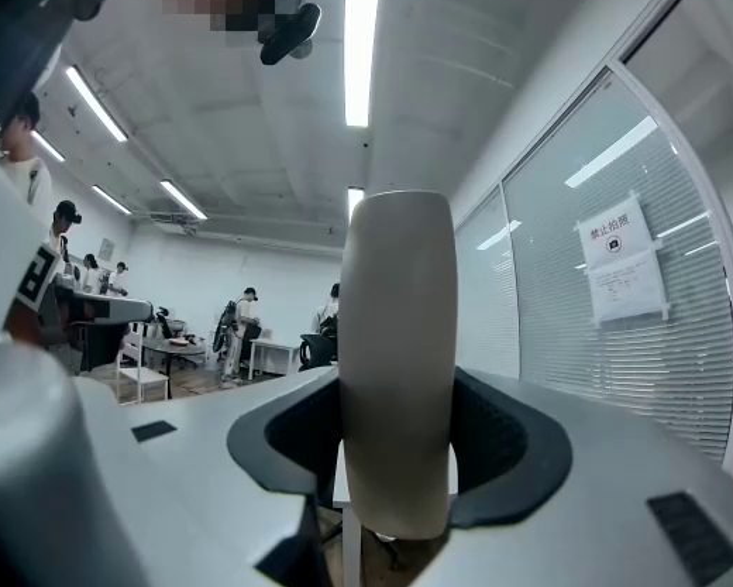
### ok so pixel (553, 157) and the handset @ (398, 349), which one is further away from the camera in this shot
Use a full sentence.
Comparing the handset @ (398, 349) and pixel (553, 157), the more distant object is pixel (553, 157).

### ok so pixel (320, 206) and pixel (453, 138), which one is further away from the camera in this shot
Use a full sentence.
Comparing pixel (453, 138) and pixel (320, 206), the more distant object is pixel (320, 206).

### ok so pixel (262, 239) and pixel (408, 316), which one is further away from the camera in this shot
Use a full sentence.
Comparing pixel (408, 316) and pixel (262, 239), the more distant object is pixel (262, 239).

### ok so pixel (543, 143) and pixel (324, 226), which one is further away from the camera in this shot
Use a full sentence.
Comparing pixel (324, 226) and pixel (543, 143), the more distant object is pixel (324, 226).

